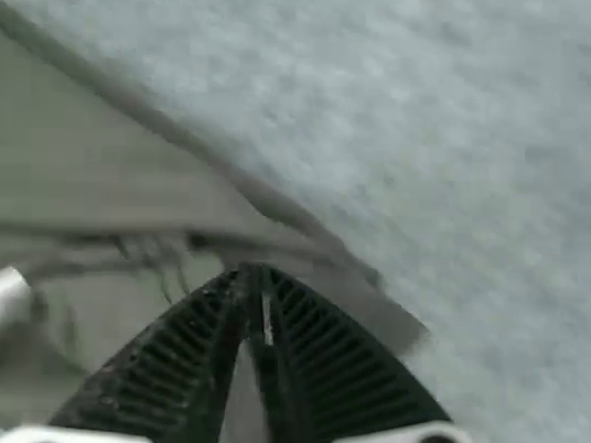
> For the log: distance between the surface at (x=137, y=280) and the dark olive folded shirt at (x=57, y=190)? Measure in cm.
4.2 cm
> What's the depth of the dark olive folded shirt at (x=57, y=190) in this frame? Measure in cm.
16.5 cm
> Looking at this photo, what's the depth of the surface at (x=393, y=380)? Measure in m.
0.092 m
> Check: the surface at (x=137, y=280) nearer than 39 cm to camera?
yep
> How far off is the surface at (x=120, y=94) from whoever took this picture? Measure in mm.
169 mm
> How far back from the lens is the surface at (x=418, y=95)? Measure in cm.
18.5 cm
